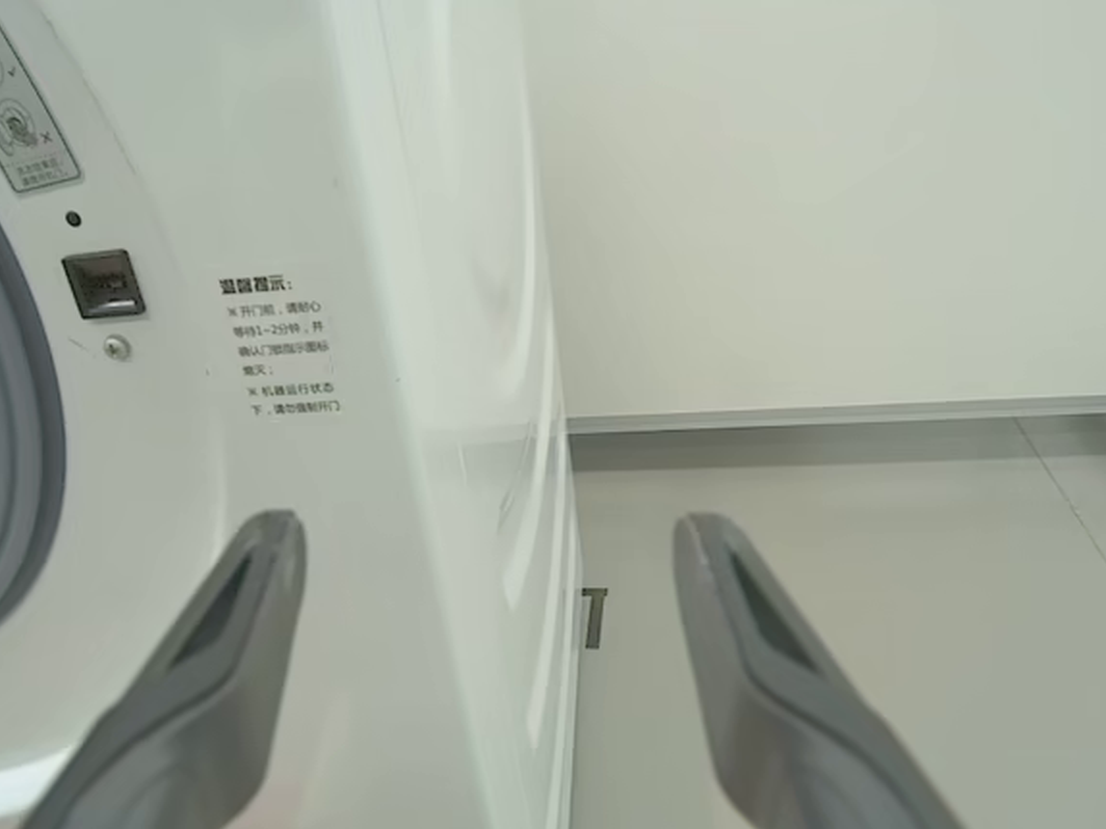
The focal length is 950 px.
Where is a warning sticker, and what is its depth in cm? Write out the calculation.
Position in the image: (276, 322)
Edges: (273, 275), (288, 418)
Size in pixels = √((288 − 273)² + (418 − 275)²) = 144 px
Real size ≈ 4.0 cm
Depth = focal length × real size / size in pixels = 950 × 4.0 / 144 = 26.4 cm
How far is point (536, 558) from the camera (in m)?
0.490
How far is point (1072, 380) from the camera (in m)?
0.807
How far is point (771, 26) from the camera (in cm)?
70.1
